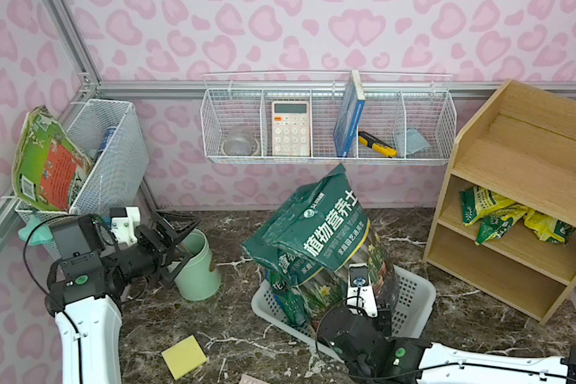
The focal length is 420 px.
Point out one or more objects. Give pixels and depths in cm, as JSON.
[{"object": "yellow sticky note pad", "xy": [181, 359], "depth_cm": 93.6}, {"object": "yellow utility knife", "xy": [382, 146], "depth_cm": 98.4}, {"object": "blue book", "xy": [349, 110], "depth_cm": 89.3}, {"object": "white mesh side basket", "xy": [118, 143], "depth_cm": 89.0}, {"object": "clear glass bowl", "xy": [233, 146], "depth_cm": 98.4}, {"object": "green red snack bag", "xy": [48, 168], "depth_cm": 74.4}]
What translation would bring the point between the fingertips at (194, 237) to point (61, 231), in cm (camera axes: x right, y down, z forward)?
-12.2, -0.6, -18.9
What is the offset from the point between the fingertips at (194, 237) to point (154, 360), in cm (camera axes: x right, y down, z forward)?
-14.4, 27.7, 16.9
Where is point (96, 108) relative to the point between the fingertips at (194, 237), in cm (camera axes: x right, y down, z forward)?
-26.5, -28.7, 15.4
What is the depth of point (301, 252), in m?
0.754
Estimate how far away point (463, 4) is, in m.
0.858
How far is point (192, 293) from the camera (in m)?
1.040
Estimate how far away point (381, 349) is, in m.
0.619
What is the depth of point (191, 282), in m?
1.002
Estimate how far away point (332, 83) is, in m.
0.955
